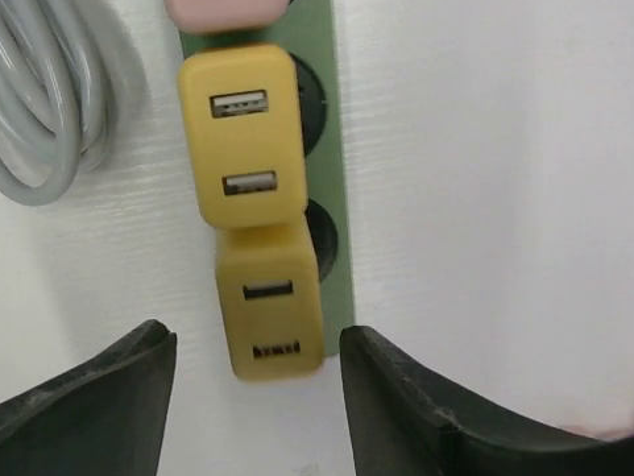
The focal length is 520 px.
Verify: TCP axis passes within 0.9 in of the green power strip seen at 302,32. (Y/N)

N

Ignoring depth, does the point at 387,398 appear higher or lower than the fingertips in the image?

lower

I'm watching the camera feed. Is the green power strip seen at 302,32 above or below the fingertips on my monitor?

above

